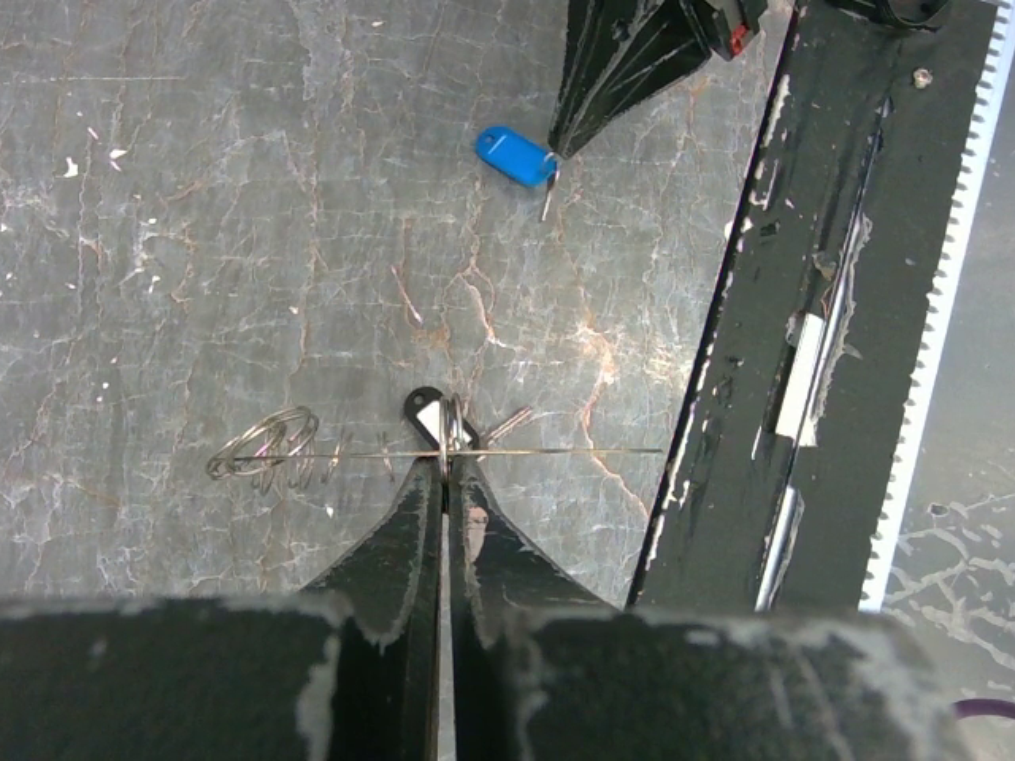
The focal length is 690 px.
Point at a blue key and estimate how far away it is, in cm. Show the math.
Pixel: (525, 162)
Edge pixels: (480, 136), (551, 177)
Size in the image = √((551 − 480)² + (177 − 136)²) = 82 px
Physical size ≈ 4.5 cm
Depth = focal length × physical size / size in the image = 690 × 4.5 / 82 = 37.9 cm
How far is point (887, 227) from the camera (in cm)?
38.3
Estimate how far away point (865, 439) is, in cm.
36.8
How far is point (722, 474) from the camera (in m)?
0.364
